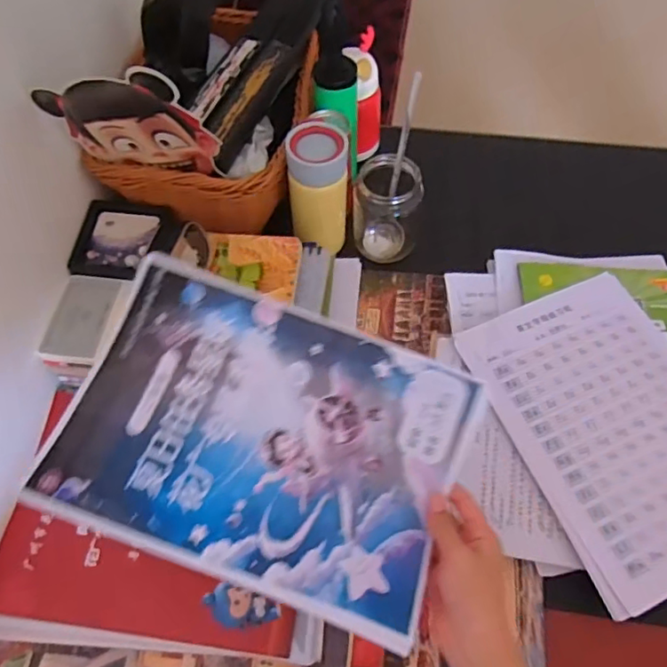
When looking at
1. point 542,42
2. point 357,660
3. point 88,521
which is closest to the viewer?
point 88,521

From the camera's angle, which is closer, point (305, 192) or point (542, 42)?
point (305, 192)

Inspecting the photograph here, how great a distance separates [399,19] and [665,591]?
1.345 m

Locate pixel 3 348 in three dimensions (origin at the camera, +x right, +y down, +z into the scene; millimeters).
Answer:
(-290, 13, 498)

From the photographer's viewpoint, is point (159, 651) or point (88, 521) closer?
point (88, 521)

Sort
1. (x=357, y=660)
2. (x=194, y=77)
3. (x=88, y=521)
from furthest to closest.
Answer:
(x=194, y=77) → (x=357, y=660) → (x=88, y=521)

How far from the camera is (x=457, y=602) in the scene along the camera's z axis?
14.68 inches

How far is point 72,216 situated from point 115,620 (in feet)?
1.293

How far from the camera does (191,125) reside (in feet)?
1.652

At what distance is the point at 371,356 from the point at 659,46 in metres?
1.342

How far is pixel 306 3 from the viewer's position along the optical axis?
685mm

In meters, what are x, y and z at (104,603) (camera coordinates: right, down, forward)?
(-0.204, 0.240, 0.502)

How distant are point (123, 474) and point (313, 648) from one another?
0.222m

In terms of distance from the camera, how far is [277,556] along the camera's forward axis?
0.392 metres

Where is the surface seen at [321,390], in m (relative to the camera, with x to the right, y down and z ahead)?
(-0.010, 0.045, 0.451)

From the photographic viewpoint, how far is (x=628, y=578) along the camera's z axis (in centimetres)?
47.8

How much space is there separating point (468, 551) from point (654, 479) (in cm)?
24.2

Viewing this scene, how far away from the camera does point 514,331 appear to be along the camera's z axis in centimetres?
59.8

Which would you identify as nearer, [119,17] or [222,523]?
[222,523]

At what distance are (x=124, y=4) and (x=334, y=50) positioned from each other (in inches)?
10.59

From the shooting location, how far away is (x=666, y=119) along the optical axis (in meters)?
1.363

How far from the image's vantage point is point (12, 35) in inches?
19.03

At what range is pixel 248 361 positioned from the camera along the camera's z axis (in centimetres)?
45.9
